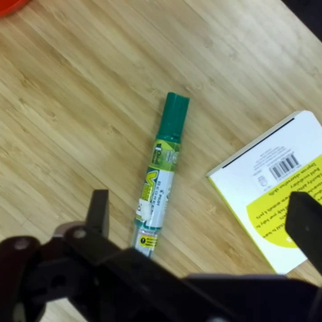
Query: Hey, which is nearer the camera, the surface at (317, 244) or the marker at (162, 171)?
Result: The surface at (317, 244)
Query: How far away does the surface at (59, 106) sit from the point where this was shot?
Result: 24.9 centimeters
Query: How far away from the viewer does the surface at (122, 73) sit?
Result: 25.1 centimeters
